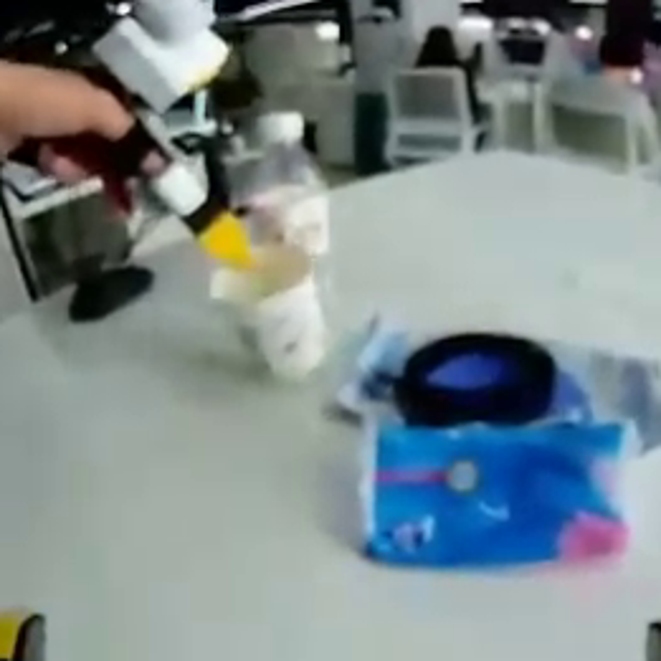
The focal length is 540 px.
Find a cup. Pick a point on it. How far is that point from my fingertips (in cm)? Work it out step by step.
Where the fingertips would meet: pixel (382, 606), depth ≈ 12.8 cm
Cup: pixel (274, 302), depth ≈ 33.2 cm
Forward = object depth − fingertip depth = 33.2 − 12.8 = 20.4 cm
Right of the fingertips ≈ -5.1 cm
Down from the fingertips ≈ -10.8 cm
Total distance = √(forward² + right² + down²) = √(20.4² + (-5.1)² + (-10.8)²) = 23.6 cm
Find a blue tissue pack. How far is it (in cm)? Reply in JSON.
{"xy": [459, 495], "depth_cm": 26.5}
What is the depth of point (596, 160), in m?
2.076
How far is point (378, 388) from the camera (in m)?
0.352
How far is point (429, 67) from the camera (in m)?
2.499
